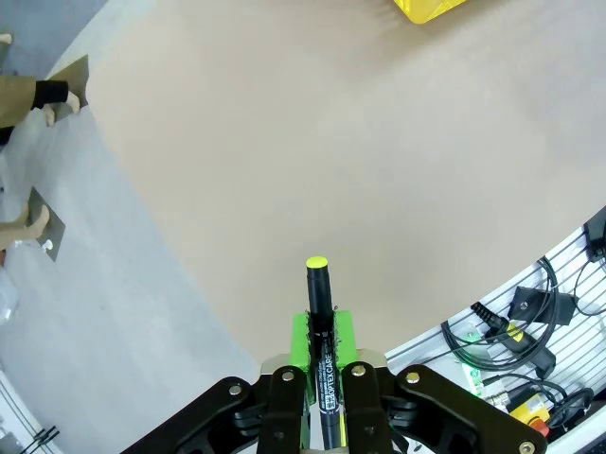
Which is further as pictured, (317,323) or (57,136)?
(57,136)

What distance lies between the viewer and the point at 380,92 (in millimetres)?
368

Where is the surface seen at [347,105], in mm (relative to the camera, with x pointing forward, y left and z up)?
(379, -54, 145)

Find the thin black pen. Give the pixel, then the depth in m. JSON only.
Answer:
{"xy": [321, 351], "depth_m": 0.138}

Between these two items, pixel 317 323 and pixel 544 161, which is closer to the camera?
pixel 317 323

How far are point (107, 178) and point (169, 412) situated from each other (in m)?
1.359

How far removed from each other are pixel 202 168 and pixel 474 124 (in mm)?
344

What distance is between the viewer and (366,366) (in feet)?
0.338

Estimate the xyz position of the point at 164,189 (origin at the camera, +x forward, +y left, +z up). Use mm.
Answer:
(445, 189, 56)

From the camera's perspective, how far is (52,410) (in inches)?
81.48

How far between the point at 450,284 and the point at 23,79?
70.80 inches

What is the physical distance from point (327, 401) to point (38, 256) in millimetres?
2246

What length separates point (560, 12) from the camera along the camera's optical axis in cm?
29.1

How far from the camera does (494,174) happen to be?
0.361 meters

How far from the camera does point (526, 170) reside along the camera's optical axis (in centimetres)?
35.2

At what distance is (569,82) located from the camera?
31.3 centimetres

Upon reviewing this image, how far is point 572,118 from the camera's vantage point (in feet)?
1.060
